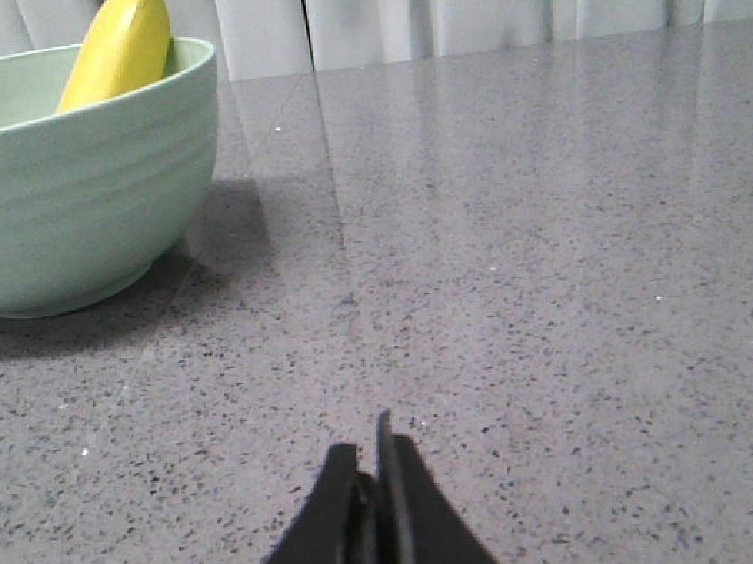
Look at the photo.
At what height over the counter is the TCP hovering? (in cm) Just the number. 6.6
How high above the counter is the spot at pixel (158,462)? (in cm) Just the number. 0.0
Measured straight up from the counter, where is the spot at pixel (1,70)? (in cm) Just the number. 9.0
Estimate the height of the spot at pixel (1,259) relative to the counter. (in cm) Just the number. 4.8
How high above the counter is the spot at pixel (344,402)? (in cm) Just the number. 0.0
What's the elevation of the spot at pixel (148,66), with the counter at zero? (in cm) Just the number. 8.9
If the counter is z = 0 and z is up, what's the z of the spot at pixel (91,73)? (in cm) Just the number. 9.1
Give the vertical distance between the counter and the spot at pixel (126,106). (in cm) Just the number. 9.5
